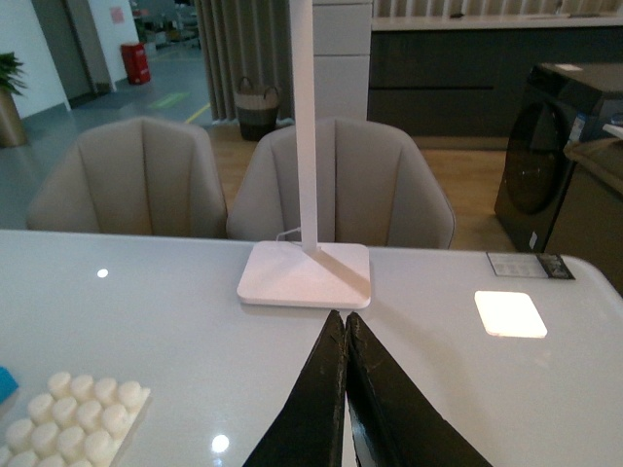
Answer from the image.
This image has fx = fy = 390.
* **the spot at pixel x=215, y=244 depth estimate (centimetres):** 79.1
* **the spot at pixel x=384, y=441 z distance from camera (centimetres):** 6.6
* **the spot at pixel x=40, y=420 camera distance (centimetres):** 42.9
